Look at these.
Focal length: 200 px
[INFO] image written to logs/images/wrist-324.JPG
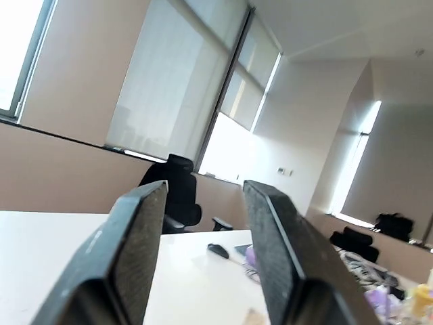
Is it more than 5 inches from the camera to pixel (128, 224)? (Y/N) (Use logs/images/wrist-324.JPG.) N
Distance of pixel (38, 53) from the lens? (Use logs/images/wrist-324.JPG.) 42.4 inches
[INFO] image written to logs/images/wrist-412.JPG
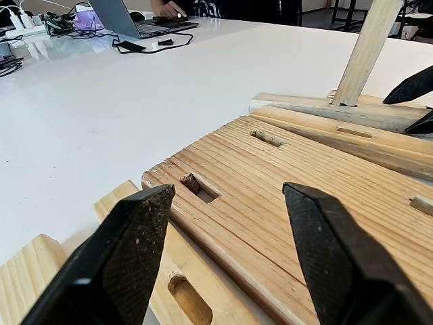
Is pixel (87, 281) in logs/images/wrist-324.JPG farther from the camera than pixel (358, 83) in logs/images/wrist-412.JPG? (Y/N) N
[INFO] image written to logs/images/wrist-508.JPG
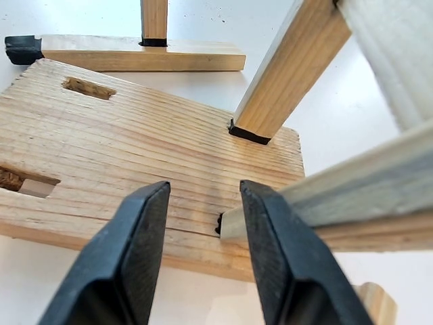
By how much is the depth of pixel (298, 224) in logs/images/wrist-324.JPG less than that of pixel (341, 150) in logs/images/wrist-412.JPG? 5.1 inches
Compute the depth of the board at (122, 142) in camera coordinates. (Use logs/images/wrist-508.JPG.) 5.4 inches
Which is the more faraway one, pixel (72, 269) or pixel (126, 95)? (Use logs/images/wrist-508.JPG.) Pixel (126, 95)
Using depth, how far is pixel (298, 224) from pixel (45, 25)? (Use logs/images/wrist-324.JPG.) 61.7 inches
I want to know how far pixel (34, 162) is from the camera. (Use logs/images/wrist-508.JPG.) 4.5 inches
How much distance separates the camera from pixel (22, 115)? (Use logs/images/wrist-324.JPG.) 42.3 inches
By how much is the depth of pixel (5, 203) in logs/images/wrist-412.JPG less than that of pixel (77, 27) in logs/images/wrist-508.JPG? 1.7 inches
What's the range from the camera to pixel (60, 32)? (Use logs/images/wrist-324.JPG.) 42.8 inches
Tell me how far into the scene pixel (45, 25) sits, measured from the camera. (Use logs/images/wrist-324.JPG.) 41.7 inches
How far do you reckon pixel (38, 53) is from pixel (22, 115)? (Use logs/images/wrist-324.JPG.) 13.2 inches
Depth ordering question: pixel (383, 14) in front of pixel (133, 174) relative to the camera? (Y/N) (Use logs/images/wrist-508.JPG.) Y
